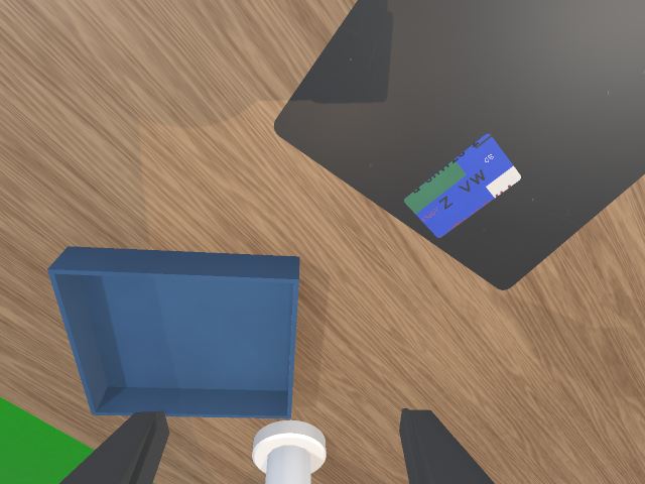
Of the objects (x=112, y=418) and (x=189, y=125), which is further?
(x=112, y=418)

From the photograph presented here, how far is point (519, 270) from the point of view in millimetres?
414

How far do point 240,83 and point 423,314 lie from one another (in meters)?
0.28

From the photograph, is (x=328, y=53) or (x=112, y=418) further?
(x=112, y=418)

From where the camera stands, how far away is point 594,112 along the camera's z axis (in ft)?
1.11

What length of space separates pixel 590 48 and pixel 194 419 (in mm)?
531

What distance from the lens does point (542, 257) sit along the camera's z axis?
0.41 m

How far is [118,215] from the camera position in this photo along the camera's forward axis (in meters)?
0.37

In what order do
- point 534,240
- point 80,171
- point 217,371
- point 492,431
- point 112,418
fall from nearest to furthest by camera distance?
point 80,171 → point 534,240 → point 217,371 → point 112,418 → point 492,431

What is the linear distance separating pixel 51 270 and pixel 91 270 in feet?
0.10

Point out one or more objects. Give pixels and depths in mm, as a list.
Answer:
- tray (180, 330): 435 mm
- card (463, 187): 366 mm

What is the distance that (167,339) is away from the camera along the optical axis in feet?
1.44

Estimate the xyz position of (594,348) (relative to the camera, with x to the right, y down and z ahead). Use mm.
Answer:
(297, 116, 472)

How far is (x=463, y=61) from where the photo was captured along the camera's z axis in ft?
1.03

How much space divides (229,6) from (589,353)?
0.49m

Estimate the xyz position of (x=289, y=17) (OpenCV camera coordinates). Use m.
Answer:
(-0.023, -0.154, 0.297)

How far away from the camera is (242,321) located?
431 mm

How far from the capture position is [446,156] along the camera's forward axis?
352 millimetres
